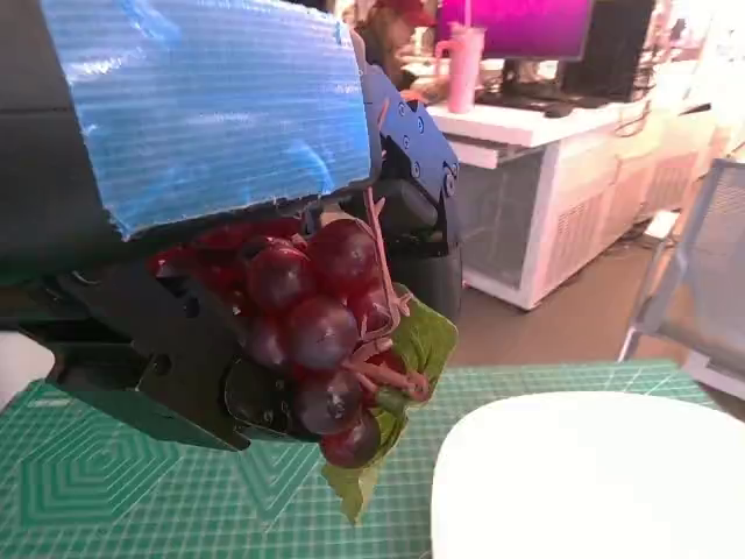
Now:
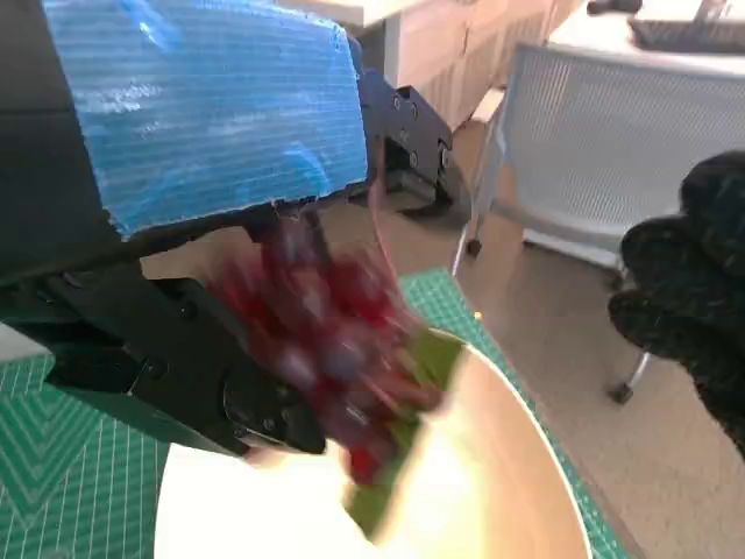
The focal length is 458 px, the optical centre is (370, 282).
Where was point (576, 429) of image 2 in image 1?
out of view
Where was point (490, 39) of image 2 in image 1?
[640, 172]
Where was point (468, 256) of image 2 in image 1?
hidden
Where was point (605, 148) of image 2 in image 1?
out of view
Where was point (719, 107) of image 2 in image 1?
out of view
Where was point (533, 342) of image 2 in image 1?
hidden
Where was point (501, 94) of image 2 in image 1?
[675, 215]
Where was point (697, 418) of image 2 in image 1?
out of view
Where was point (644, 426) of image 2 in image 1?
out of view
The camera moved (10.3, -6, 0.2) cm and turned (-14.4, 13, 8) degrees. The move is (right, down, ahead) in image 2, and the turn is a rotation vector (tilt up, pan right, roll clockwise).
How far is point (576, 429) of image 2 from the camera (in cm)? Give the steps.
Match in image 1: out of view, so can't triangulate
Estimated depth ≈ 113.0 cm
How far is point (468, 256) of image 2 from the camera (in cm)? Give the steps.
Match in image 1: hidden, so can't triangulate
Estimated depth ≈ 161.6 cm
